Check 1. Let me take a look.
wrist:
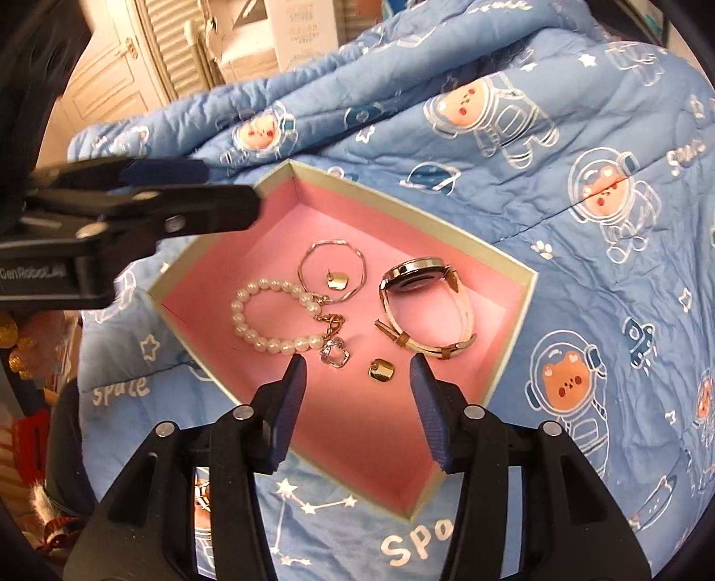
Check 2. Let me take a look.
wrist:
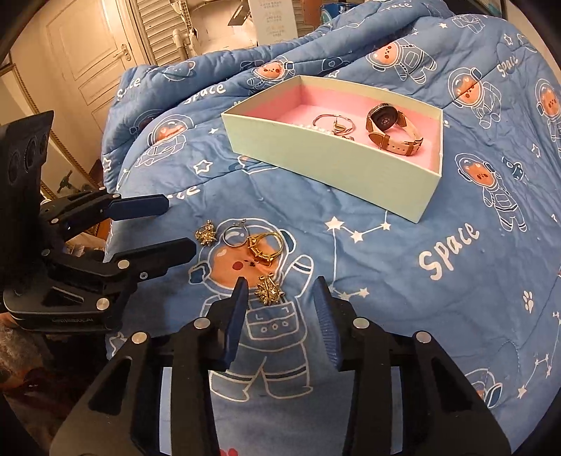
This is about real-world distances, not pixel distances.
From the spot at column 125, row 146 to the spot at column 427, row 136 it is 47.8 centimetres.
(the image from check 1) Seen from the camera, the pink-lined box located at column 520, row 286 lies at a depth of 15.0 centimetres.
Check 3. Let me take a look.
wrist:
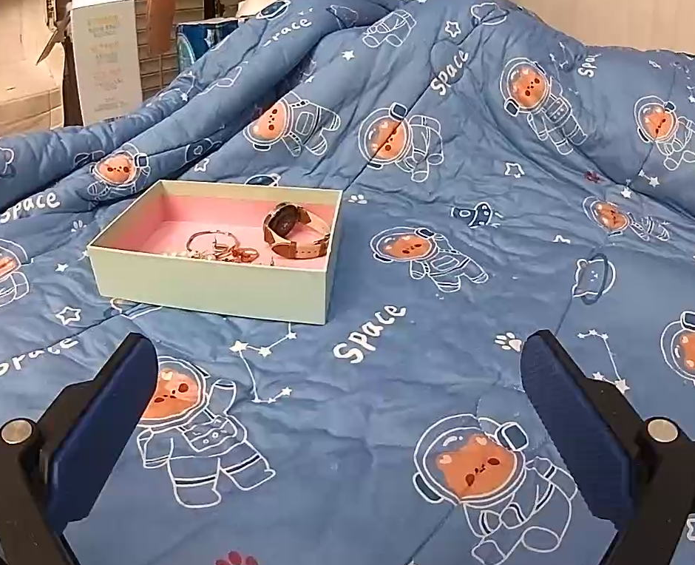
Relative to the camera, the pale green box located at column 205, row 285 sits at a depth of 33.3 centimetres.
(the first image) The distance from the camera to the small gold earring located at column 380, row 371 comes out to 15.9 centimetres.
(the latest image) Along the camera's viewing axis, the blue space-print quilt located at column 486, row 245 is 44.3 centimetres out.
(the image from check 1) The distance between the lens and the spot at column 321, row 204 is 22.0 centimetres.
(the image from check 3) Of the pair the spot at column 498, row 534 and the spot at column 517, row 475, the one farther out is the spot at column 517, row 475.
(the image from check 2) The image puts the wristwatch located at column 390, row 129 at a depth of 22.1 centimetres.
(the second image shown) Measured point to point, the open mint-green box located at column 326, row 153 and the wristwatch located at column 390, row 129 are 13.7 centimetres apart.
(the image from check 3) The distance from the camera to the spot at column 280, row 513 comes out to 21.1 centimetres.
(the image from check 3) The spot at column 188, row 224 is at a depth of 46.5 centimetres.
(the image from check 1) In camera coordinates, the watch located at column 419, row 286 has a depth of 17.4 centimetres.
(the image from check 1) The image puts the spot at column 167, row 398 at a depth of 15.3 centimetres.
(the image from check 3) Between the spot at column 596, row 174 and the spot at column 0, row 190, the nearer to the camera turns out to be the spot at column 0, row 190.
